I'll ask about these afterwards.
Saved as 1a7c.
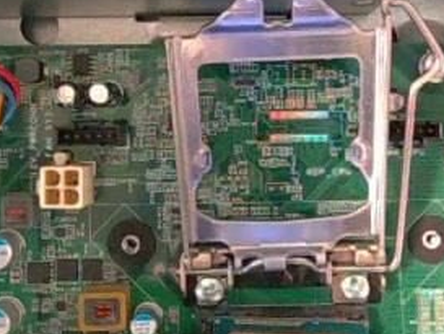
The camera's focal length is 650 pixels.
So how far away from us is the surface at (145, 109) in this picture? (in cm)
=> 16.2cm.
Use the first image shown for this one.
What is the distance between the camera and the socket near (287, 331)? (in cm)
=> 15.6cm.
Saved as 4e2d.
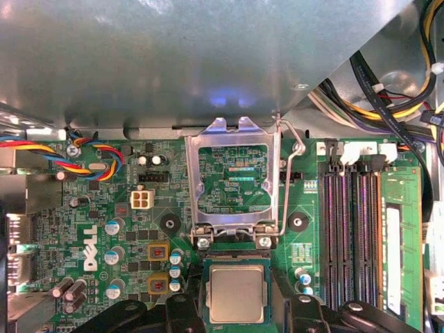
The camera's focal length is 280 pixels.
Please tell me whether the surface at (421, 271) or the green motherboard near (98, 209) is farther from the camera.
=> The green motherboard near (98, 209).
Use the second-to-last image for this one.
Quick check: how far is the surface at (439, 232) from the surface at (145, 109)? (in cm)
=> 8.1cm.
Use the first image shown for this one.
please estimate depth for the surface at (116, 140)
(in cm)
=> 16.1cm.
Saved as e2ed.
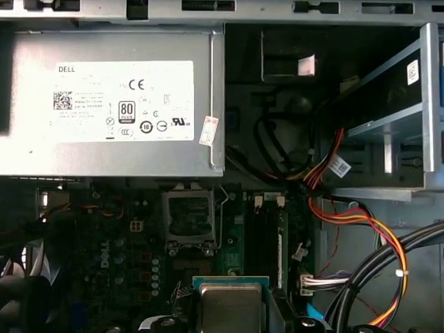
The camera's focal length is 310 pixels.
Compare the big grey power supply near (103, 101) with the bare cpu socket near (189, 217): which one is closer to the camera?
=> The big grey power supply.
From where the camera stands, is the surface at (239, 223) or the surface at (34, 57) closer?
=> The surface at (34, 57).
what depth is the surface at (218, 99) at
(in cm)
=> 16.8cm.
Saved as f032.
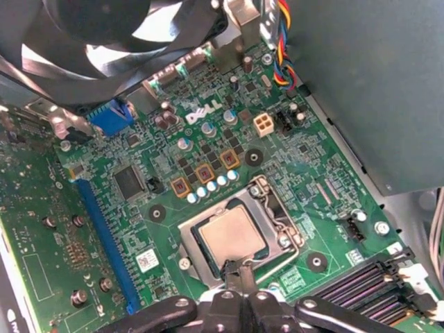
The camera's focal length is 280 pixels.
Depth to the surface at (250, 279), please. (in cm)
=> 12.9cm.
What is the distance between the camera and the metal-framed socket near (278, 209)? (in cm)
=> 17.5cm.
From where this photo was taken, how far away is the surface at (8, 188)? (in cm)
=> 13.3cm.
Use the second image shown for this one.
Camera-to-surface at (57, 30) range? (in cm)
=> 5.7cm.
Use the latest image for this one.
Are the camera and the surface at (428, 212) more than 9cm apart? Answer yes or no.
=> Yes.
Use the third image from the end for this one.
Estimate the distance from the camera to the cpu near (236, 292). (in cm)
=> 14.9cm.
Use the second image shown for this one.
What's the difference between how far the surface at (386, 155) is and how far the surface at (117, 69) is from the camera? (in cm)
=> 6.5cm.
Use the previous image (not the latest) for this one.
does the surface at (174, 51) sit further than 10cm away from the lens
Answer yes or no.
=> Yes.
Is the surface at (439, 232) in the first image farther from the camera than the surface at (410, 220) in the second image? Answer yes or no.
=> Yes.
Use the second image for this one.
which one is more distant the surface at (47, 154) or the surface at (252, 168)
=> The surface at (252, 168).
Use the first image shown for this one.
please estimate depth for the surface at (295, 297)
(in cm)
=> 16.2cm.
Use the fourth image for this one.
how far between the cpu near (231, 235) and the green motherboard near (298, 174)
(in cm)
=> 5.9cm.
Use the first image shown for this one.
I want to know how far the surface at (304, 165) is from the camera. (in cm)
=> 16.2cm.
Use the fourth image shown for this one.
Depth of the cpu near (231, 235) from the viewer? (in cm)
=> 17.2cm.
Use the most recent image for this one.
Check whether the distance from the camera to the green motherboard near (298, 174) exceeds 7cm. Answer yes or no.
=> Yes.
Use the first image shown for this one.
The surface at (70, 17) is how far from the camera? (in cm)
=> 16.8cm.
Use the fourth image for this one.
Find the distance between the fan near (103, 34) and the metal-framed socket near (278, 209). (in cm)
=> 13.3cm.
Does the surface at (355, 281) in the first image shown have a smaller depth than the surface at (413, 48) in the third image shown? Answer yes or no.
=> Yes.
